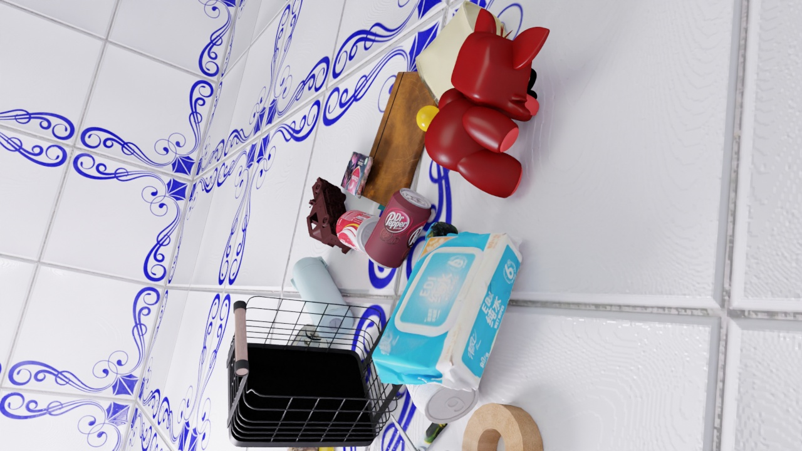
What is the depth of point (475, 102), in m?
0.64
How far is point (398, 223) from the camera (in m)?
0.83
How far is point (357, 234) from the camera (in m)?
0.93
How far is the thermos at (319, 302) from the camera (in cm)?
103.7
